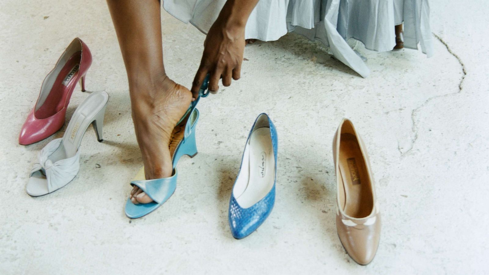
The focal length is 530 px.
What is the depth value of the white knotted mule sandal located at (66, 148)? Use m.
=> 0.868 m
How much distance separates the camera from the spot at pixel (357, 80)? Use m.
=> 1.026 m
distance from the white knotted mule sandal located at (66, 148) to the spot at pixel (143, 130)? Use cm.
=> 16.2 cm
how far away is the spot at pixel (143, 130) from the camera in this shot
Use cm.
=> 79.3 cm
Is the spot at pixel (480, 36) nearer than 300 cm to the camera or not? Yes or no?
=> Yes
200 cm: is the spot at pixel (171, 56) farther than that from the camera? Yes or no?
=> No
